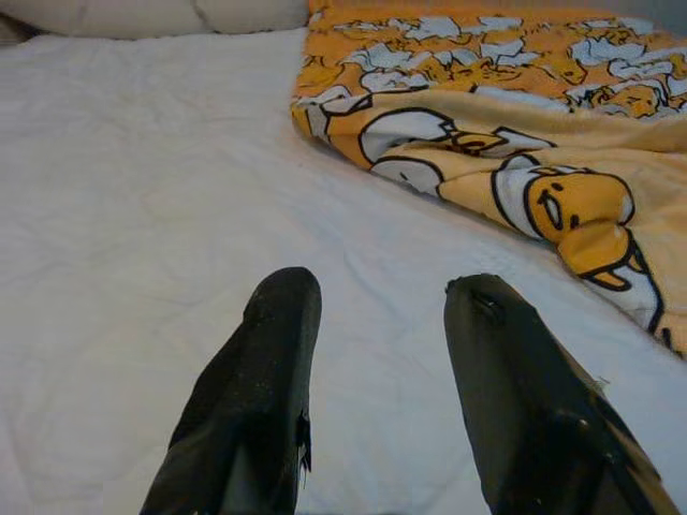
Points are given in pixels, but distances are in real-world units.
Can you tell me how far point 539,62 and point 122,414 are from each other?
0.87m

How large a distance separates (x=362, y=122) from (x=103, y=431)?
1.255 ft

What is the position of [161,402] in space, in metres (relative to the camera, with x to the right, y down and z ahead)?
(-0.127, 0.099, 0.302)

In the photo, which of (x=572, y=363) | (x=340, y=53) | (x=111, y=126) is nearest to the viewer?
(x=572, y=363)

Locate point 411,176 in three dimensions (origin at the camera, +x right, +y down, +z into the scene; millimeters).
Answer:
(71, -90, 477)

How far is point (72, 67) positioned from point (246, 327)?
3.346 feet

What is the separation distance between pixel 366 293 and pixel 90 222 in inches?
12.03

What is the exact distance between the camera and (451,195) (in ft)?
1.48

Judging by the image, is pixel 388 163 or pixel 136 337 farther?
pixel 388 163

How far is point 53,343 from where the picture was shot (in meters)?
0.34

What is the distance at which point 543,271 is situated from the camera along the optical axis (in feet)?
1.27

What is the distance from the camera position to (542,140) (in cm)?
46.5

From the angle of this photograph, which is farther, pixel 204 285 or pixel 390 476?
pixel 204 285

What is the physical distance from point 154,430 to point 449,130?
0.39 metres

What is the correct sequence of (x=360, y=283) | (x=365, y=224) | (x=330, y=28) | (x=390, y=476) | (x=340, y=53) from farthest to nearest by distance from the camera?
1. (x=330, y=28)
2. (x=340, y=53)
3. (x=365, y=224)
4. (x=360, y=283)
5. (x=390, y=476)

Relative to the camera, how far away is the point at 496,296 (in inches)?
3.23

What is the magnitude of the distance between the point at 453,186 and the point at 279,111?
0.36 metres

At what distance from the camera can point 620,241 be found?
1.241 ft

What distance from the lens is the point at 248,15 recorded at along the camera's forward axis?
104.0 centimetres

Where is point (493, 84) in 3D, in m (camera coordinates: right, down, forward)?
(0.246, -0.295, 0.733)

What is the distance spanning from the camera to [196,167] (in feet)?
1.80

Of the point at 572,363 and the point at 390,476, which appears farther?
the point at 390,476

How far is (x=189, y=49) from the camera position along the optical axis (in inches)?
37.12
